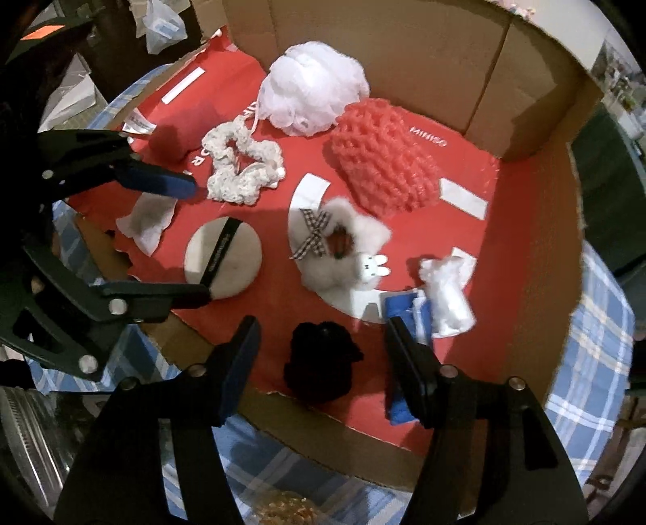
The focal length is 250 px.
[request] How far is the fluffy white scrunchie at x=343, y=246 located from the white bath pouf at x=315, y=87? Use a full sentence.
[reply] The distance separating the fluffy white scrunchie at x=343, y=246 and the white bath pouf at x=315, y=87 is roughly 11.6 centimeters.
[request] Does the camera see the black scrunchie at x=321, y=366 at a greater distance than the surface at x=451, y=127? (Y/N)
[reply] N.
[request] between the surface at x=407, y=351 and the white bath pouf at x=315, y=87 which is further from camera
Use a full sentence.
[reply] Of the two, the surface at x=407, y=351 and the white bath pouf at x=315, y=87, the farther is the white bath pouf at x=315, y=87.
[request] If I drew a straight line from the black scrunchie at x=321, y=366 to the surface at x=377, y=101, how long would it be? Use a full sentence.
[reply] The surface at x=377, y=101 lies at a distance from the black scrunchie at x=321, y=366 of about 15.1 centimeters.
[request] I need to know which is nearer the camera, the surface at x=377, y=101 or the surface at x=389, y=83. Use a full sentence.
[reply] Between the surface at x=389, y=83 and the surface at x=377, y=101, the nearer to the camera turns out to be the surface at x=377, y=101.
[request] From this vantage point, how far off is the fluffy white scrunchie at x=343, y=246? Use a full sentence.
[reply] Looking through the camera, the fluffy white scrunchie at x=343, y=246 is about 14.5 centimeters away.
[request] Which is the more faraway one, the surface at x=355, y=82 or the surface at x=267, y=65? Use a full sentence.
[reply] Of the surface at x=355, y=82 and the surface at x=267, y=65, the one sitting further away is the surface at x=267, y=65.
